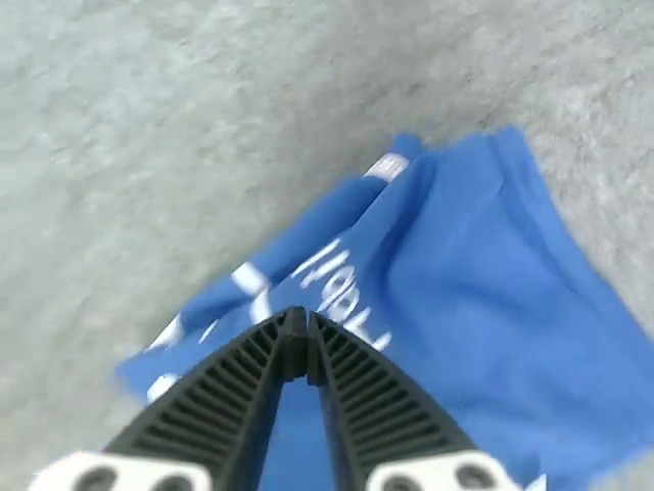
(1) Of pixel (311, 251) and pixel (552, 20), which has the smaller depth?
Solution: pixel (311, 251)
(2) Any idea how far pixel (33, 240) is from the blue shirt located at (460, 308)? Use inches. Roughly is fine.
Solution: 7 inches
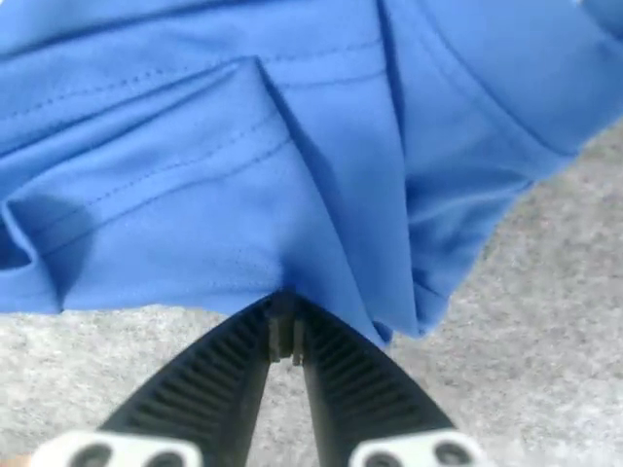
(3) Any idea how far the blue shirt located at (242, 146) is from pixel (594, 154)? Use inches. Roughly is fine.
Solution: 3 inches
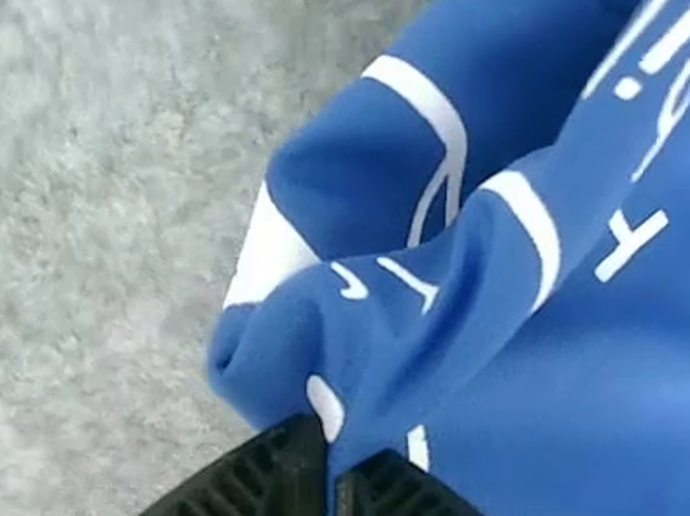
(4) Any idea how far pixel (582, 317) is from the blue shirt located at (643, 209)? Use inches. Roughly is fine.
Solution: 1 inch
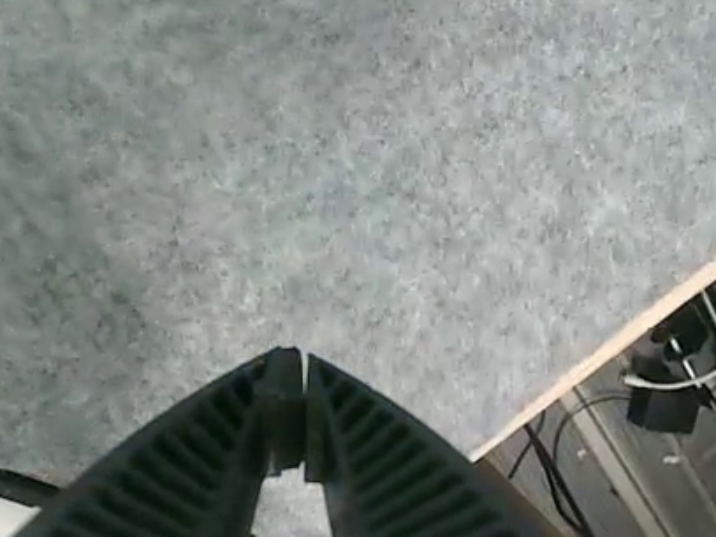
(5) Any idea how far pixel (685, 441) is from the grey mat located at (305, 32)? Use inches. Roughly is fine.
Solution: 39 inches
